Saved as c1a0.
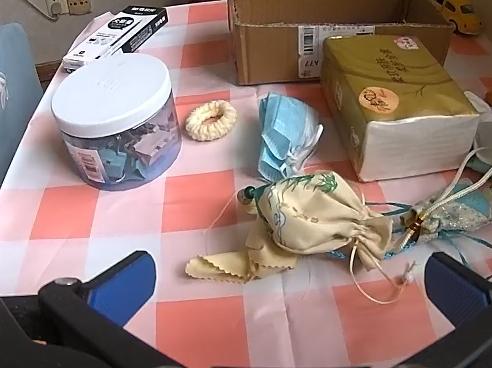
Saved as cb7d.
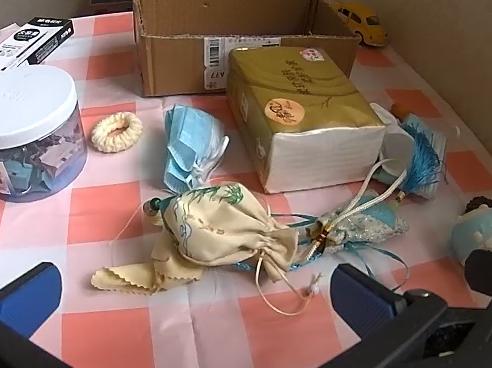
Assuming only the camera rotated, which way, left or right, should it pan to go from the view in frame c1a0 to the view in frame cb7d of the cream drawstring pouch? right
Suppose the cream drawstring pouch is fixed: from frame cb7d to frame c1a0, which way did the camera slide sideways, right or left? left
